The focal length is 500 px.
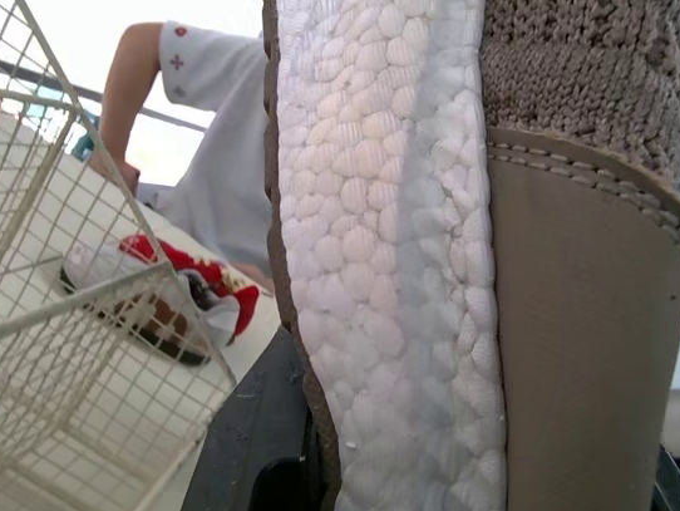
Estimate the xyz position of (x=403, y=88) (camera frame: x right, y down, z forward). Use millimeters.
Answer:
(8, -21, 63)

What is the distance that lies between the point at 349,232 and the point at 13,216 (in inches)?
10.57

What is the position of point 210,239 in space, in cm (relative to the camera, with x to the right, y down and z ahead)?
(-23.2, -3.0, 91.2)

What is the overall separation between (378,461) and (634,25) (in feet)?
0.209

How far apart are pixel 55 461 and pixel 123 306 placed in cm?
11.1

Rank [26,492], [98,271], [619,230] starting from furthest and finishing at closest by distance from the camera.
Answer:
1. [98,271]
2. [26,492]
3. [619,230]

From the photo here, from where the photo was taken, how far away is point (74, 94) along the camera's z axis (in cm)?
25.1

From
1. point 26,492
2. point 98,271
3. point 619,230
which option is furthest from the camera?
point 98,271

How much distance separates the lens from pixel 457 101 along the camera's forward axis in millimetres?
63

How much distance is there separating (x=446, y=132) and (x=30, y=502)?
0.304 m

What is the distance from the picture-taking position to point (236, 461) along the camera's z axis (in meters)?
0.060

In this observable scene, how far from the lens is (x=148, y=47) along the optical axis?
0.919 metres

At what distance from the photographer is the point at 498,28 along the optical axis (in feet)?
0.217

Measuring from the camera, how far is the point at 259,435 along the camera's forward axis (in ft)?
0.204

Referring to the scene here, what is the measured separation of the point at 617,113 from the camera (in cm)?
6.0

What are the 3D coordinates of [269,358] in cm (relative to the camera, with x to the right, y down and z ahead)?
(-1.0, 1.5, 7.4)

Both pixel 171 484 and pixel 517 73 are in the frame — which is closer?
pixel 517 73

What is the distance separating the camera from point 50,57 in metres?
0.248

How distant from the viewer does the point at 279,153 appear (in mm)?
68

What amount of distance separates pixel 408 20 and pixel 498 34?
0.49 inches

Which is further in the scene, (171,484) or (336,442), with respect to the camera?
(171,484)

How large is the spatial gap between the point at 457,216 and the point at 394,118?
0.015 m

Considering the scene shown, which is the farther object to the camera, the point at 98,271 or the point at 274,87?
the point at 98,271
